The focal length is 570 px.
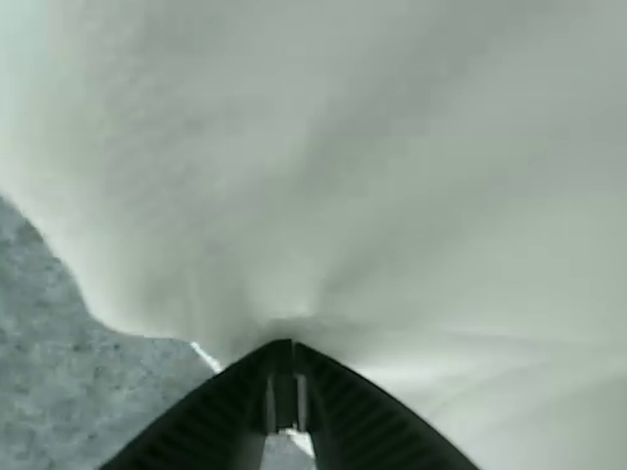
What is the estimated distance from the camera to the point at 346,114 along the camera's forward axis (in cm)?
10.5

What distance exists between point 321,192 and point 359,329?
35 mm

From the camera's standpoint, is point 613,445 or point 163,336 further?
point 613,445

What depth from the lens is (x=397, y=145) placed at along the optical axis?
0.355 feet

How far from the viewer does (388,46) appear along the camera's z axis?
0.10 meters

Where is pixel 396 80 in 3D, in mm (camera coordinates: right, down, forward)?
(15, -27, 103)

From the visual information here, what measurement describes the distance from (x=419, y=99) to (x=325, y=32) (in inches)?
0.81

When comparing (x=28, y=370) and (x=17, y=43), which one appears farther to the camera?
(x=28, y=370)

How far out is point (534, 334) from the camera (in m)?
0.13

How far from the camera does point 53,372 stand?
129mm

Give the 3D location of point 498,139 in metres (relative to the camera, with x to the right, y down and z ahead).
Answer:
(0.035, -0.018, 0.109)

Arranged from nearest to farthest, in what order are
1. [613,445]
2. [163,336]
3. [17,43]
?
[17,43]
[163,336]
[613,445]

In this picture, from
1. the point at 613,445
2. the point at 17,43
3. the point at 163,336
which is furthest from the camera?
the point at 613,445

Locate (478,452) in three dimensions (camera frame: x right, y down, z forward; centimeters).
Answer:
(4.4, 5.8, 15.0)

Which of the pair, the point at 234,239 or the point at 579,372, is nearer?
the point at 234,239

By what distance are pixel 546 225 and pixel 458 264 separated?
20 mm

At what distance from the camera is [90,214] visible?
4.38 inches

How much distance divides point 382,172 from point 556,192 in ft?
0.12

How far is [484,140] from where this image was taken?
0.357 feet

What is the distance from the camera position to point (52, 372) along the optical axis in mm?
129

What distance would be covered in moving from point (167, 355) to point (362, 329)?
4.4cm

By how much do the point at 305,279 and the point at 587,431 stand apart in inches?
3.53

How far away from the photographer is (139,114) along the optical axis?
0.10 metres
